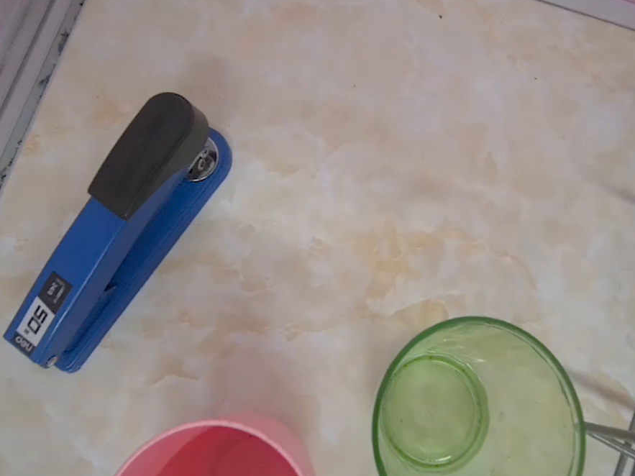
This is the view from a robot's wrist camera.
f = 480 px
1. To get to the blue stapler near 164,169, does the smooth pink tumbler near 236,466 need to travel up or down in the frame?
up
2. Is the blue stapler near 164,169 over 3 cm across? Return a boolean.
true
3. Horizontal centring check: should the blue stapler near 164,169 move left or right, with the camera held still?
right
